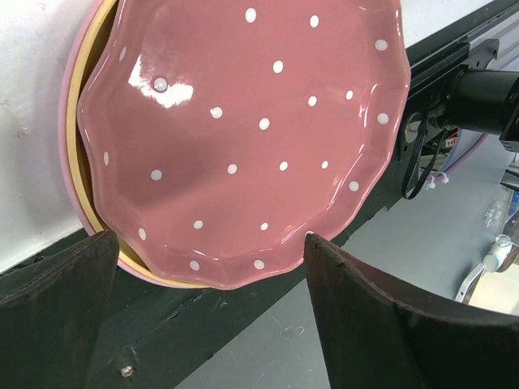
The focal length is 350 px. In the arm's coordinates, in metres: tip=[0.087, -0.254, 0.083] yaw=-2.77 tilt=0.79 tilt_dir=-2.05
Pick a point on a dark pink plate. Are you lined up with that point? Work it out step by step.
Dark pink plate: pixel (244, 95)
Where the gripper would land if lowered vertically: (153, 199)
Error right in the picture ≈ 0.051 m
Error up in the picture ≈ 0.052 m
Picture right, in the arm's axes = (cos(yaw), sin(yaw)) = (cos(-2.77), sin(-2.77)) = (-0.932, -0.363)
Picture up, in the arm's axes = (-sin(yaw), cos(yaw)) = (0.363, -0.932)
Move = error right × picture right + error up × picture up = 0.051 × (-0.932, -0.363) + 0.052 × (0.363, -0.932) = (-0.029, -0.067) m
Goal = tip + move = (0.087, -0.254) + (-0.029, -0.067) = (0.058, -0.321) m
Length of the move = √((-0.029)² + (-0.067)²) = 0.073 m
Lined up (within 0.02 m)? 0.073 ≥ 0.02, so no
